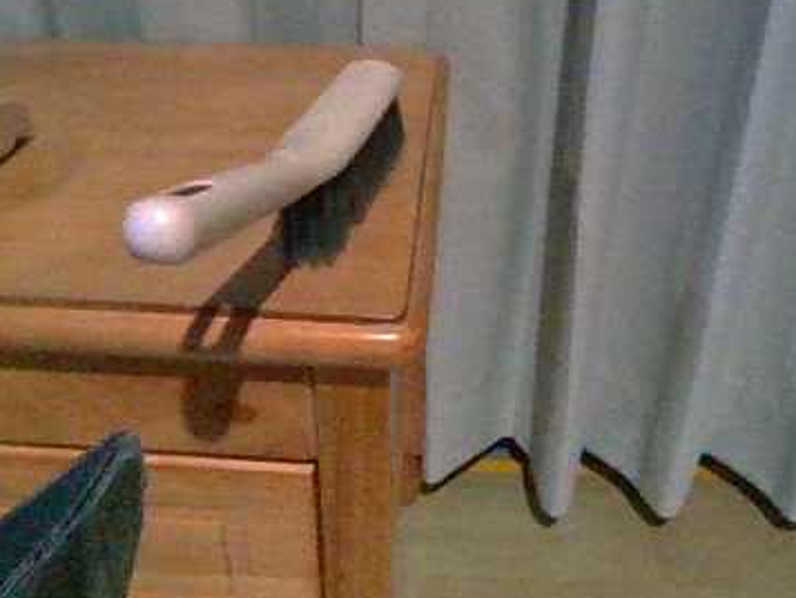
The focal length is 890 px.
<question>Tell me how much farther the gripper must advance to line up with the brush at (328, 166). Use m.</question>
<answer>about 0.316m</answer>
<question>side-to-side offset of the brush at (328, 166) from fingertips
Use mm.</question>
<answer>55mm left</answer>
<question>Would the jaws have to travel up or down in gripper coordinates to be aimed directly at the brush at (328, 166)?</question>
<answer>down</answer>
